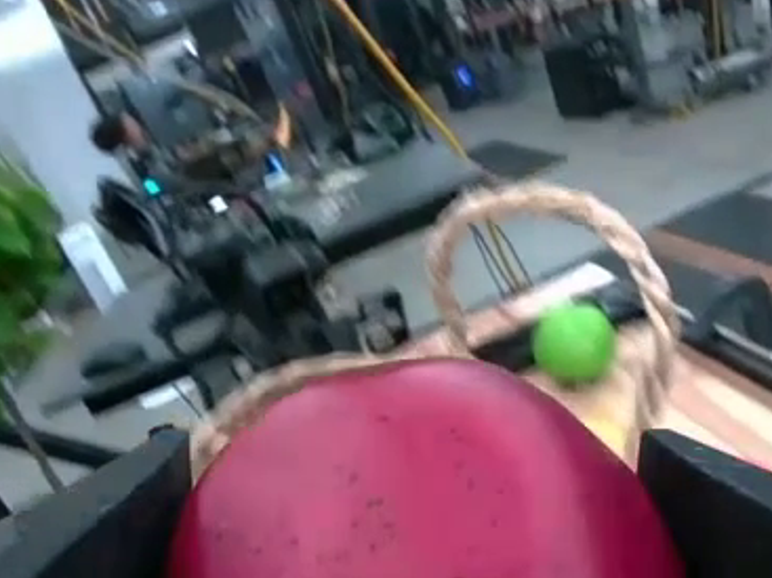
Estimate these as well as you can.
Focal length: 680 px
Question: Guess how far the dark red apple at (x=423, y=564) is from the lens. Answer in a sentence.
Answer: From the viewpoint of this photo, the dark red apple at (x=423, y=564) is 2.9 inches away.

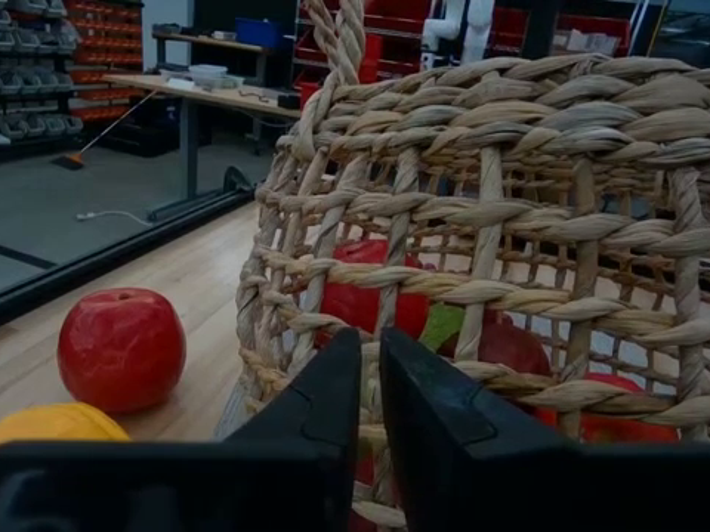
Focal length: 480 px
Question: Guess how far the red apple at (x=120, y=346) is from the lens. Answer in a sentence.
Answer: From the viewpoint of this photo, the red apple at (x=120, y=346) is 11.9 inches away.

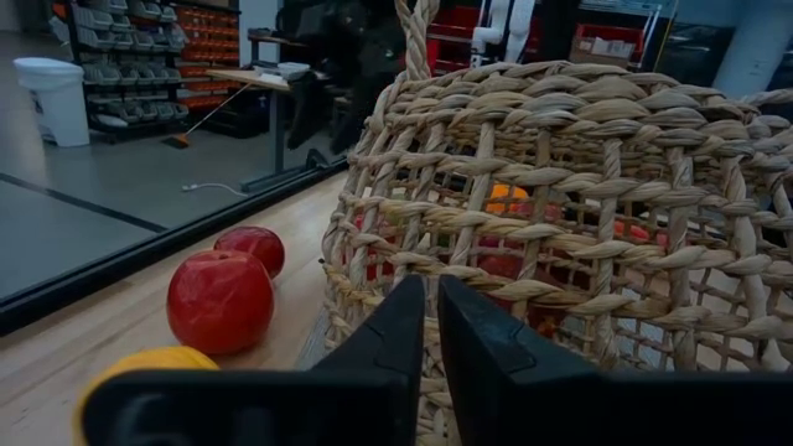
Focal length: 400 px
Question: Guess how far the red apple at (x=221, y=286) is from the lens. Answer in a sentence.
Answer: From the viewpoint of this photo, the red apple at (x=221, y=286) is 11.3 inches away.

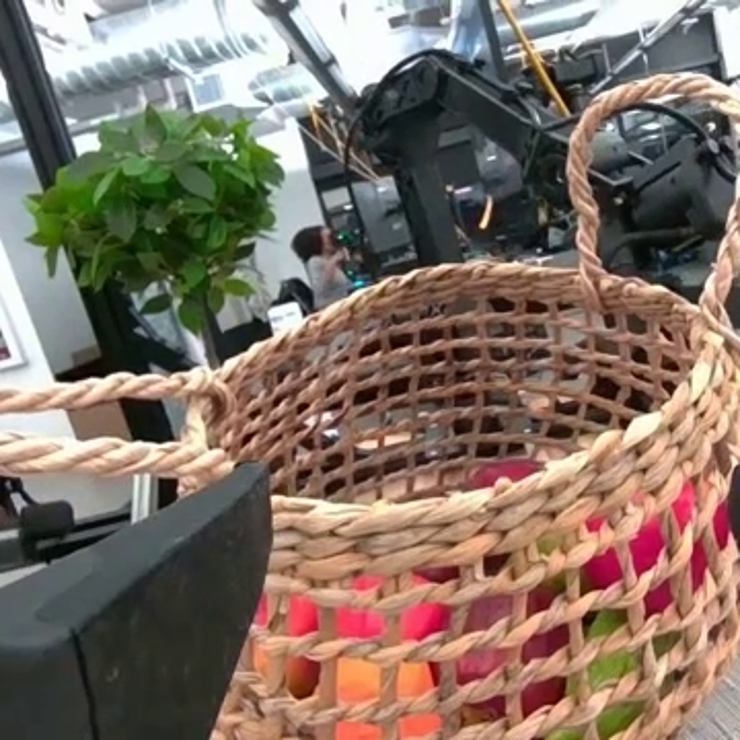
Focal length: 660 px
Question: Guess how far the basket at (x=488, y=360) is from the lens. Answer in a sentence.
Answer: From the viewpoint of this photo, the basket at (x=488, y=360) is 19.0 inches away.

